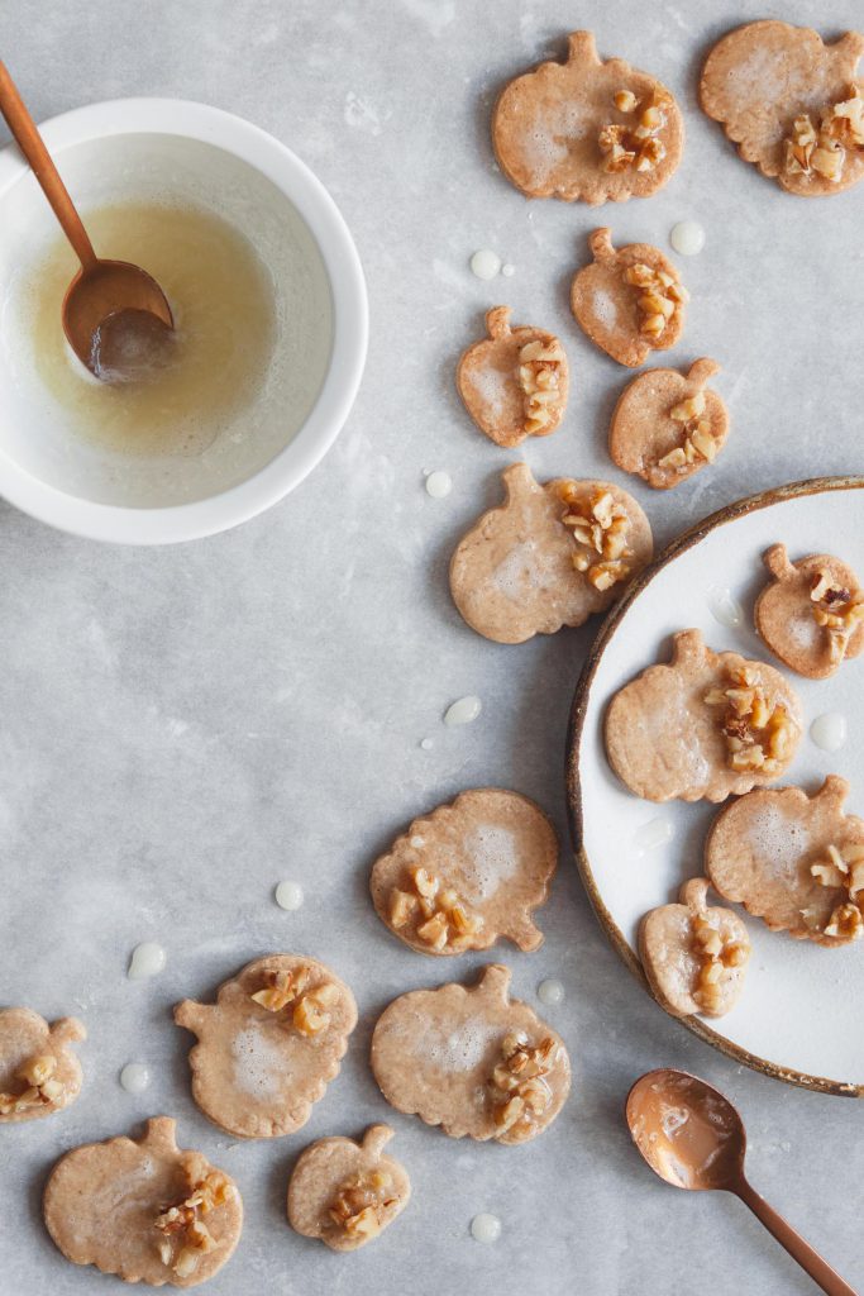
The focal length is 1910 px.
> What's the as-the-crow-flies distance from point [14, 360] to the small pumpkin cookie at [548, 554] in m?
0.170 m
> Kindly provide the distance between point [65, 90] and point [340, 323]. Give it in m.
0.121 m
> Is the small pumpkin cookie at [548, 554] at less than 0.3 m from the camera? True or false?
False
